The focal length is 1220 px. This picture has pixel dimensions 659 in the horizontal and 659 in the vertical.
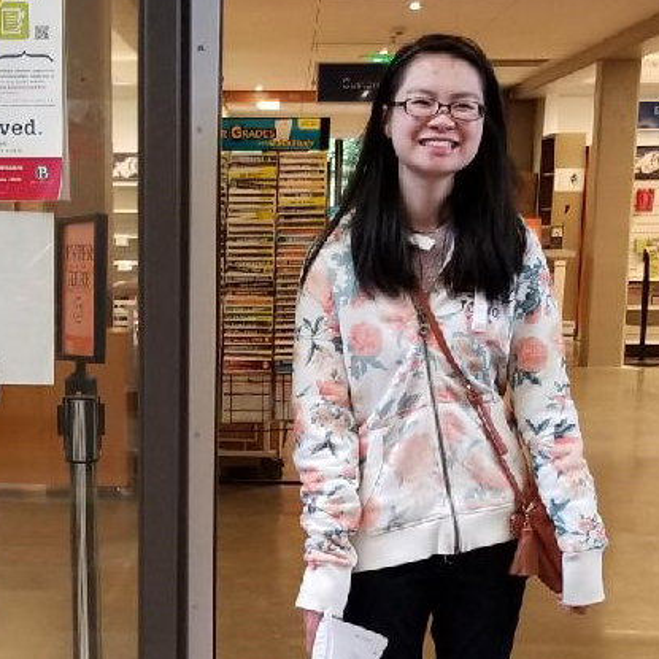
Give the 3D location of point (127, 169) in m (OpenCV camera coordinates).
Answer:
(-0.32, -0.25, 2.00)

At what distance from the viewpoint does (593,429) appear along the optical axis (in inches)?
319

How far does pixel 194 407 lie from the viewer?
2.04 m

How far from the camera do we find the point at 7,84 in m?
1.99

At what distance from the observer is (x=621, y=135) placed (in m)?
11.5

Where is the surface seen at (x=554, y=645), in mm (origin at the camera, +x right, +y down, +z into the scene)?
(729, 1021, 3874)

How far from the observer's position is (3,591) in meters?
2.25

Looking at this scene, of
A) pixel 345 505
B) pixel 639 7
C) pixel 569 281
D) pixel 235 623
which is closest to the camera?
pixel 345 505

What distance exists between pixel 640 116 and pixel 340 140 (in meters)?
9.00

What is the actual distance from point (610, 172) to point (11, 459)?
10.1m

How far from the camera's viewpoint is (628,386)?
10.4 meters

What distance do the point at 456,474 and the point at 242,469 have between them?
4.46 m

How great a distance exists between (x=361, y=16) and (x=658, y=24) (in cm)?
240

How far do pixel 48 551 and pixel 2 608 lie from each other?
155 millimetres

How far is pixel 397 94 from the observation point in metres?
1.94

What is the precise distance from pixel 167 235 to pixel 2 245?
300 mm

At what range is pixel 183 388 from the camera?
2003 mm

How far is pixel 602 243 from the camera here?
11.7 metres

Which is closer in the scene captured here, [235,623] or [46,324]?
[46,324]

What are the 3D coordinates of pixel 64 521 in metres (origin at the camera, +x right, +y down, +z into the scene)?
(-0.47, 0.34, 2.19)

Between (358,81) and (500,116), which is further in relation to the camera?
(358,81)

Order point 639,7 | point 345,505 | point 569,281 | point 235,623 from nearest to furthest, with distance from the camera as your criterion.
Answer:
1. point 345,505
2. point 235,623
3. point 639,7
4. point 569,281
